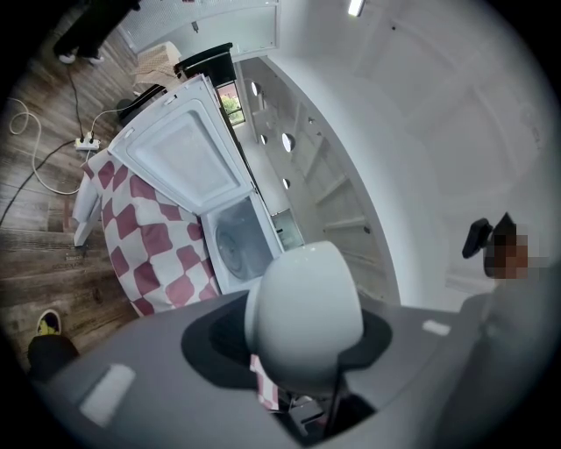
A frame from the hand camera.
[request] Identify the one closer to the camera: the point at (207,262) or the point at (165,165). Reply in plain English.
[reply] Weighing the point at (207,262) against the point at (165,165) for camera distance, the nearer is the point at (165,165).
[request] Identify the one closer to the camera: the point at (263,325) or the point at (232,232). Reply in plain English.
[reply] Weighing the point at (263,325) against the point at (232,232) for camera distance, the nearer is the point at (263,325).
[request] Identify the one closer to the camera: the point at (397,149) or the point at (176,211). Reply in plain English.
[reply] Weighing the point at (397,149) against the point at (176,211) for camera distance, the nearer is the point at (176,211).
